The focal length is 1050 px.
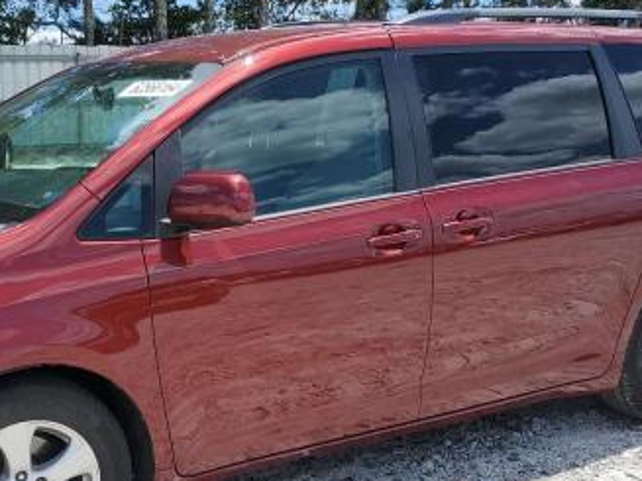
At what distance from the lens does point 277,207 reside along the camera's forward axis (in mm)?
3631

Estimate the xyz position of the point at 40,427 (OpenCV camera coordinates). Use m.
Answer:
(-0.83, 0.55, 3.03)

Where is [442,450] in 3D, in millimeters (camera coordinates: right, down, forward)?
(520, 903, 4536)

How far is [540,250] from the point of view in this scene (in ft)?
14.0

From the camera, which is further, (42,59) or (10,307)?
(42,59)

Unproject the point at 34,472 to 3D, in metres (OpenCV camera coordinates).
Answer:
(-0.86, 0.69, 3.04)

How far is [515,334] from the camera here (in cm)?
425

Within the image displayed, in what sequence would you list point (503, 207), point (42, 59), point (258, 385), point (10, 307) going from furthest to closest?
point (42, 59) → point (503, 207) → point (258, 385) → point (10, 307)

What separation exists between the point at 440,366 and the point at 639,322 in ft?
3.90

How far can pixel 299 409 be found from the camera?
365 centimetres

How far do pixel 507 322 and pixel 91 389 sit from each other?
5.76 feet

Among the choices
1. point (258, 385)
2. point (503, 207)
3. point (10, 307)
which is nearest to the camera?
point (10, 307)

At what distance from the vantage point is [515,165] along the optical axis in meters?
4.29

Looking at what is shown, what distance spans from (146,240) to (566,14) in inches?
95.7

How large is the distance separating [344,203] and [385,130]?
346 mm

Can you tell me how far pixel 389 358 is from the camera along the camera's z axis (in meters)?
3.87

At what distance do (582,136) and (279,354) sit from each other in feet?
5.83

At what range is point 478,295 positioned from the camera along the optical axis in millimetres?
4093

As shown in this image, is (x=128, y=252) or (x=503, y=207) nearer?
(x=128, y=252)

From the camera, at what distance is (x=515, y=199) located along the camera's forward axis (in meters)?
4.20

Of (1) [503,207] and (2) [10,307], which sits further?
(1) [503,207]

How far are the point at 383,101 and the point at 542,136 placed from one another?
2.70 feet

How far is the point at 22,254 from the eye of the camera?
10.1ft
